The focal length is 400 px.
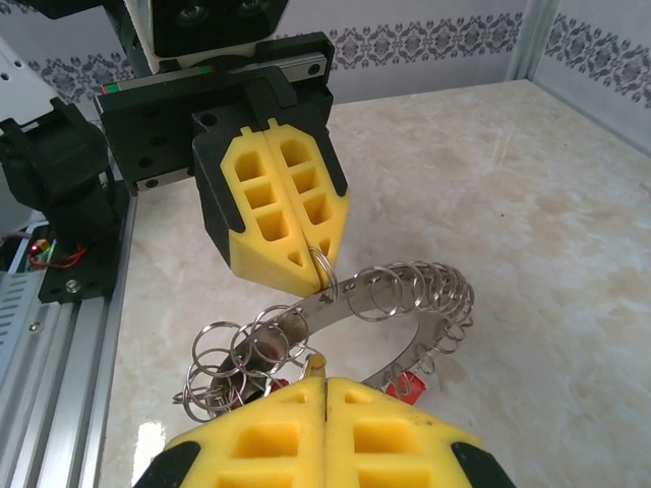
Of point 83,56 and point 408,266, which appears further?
point 83,56

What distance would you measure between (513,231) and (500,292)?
99 millimetres

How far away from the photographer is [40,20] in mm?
570

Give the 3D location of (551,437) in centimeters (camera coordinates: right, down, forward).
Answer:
(16.9, 14.2, 29.7)

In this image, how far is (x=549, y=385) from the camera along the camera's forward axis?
0.33 meters

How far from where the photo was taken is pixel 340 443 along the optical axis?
0.06m

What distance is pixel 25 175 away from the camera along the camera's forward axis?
353mm

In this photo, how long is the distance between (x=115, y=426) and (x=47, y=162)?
239mm

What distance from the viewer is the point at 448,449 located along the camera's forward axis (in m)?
0.06

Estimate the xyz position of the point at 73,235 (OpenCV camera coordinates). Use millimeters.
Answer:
(-269, -14, 423)

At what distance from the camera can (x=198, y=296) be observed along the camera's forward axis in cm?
40.2

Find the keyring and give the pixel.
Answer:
[407, 305]

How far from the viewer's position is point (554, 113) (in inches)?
26.23

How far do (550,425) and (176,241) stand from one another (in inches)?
15.91

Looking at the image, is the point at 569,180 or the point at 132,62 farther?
the point at 569,180

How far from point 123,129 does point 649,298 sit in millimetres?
467

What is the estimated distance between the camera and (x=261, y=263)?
5.84 inches

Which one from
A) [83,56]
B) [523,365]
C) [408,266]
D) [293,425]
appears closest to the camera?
[293,425]
